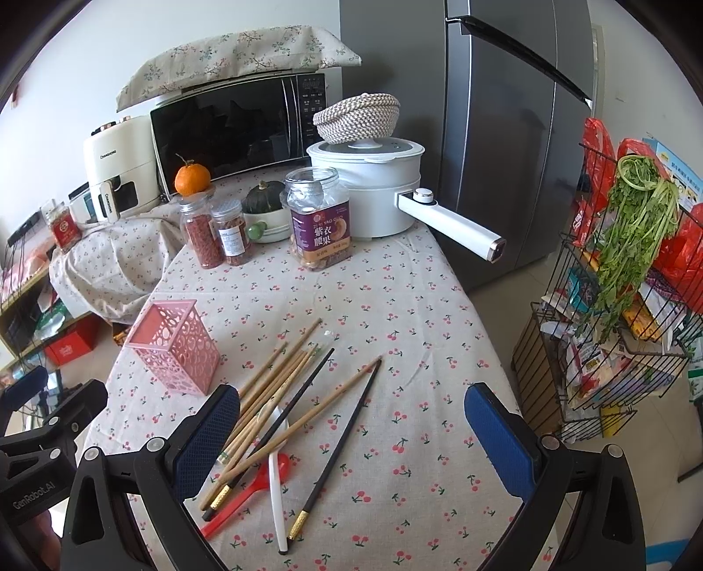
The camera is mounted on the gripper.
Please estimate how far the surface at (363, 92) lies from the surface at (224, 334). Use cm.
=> 81.5 centimetres
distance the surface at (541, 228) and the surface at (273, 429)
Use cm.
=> 108.1 centimetres
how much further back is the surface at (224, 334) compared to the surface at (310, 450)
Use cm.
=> 12.1 centimetres
